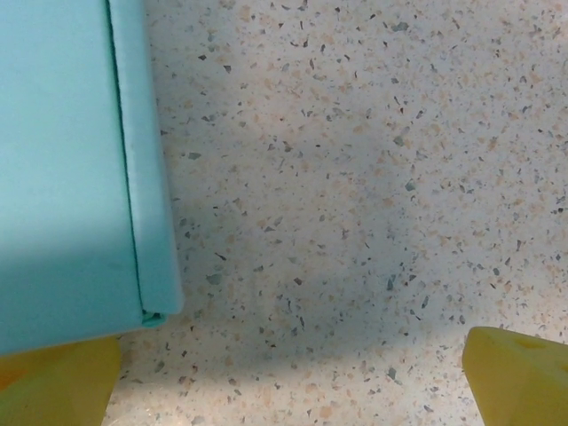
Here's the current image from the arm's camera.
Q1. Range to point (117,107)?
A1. 6.6 cm.

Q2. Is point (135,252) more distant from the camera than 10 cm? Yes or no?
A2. No.

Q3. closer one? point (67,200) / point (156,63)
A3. Point (67,200).

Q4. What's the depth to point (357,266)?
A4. 12.2 cm.

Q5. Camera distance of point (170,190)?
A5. 10.7 cm.

